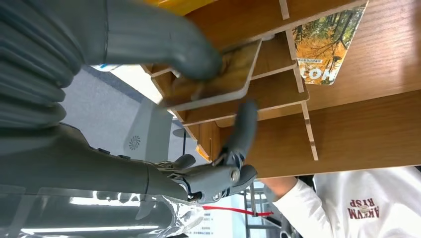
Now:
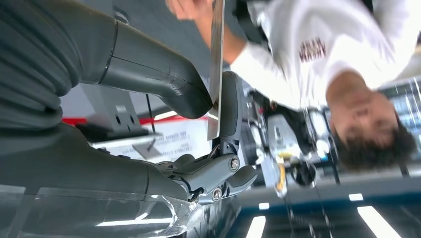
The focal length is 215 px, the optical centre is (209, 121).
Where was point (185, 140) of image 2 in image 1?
[207, 223]
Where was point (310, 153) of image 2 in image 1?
out of view
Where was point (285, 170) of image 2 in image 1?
out of view
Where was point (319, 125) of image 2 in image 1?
out of view
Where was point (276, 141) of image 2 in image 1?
out of view
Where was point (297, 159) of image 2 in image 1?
out of view
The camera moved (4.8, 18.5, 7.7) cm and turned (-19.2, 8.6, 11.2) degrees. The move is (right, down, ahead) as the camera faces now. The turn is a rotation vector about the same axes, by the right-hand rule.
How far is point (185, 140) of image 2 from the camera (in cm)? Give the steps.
Same point in image 1: (207, 223)
Lens distortion: small
Without the rotation = (207, 223) rotated by (19.2, -8.6, -11.2) degrees = (188, 147)
Shift in y = 147 - 140 = 7 px, too small to triangulate
Depth ≈ 490.9 cm
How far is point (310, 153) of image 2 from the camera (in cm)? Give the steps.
Same point in image 1: out of view, so can't triangulate
Depth ≈ 154.6 cm
